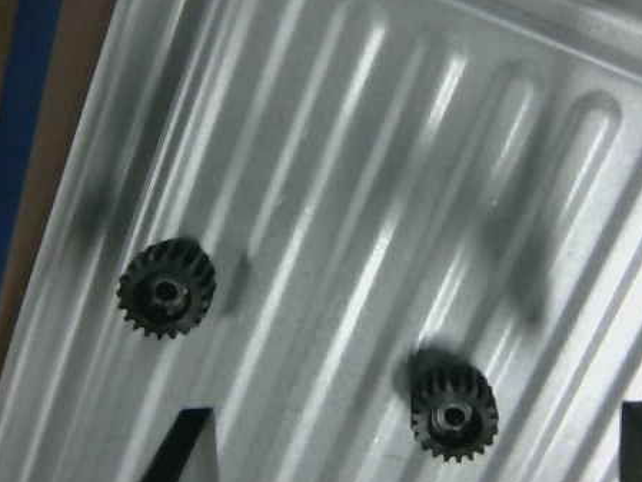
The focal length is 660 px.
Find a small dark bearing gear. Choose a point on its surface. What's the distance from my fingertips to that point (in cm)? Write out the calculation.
Where the fingertips would meet: pixel (415, 424), depth ≈ 16.0 cm
Small dark bearing gear: pixel (166, 288), depth ≈ 15.8 cm
Ahead = object depth - fingertip depth = 15.8 - 16.0 = -0.2 cm
Right of the fingertips ≈ -5.9 cm
Down from the fingertips ≈ -3.3 cm
Distance = √(ahead² + right² + down²) = √((-0.2)² + (-5.9)² + (-3.3)²) = 6.8 cm
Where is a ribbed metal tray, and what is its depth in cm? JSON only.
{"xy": [433, 123], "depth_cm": 15.9}
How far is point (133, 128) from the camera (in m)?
0.16
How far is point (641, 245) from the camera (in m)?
0.16
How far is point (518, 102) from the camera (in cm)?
15.8
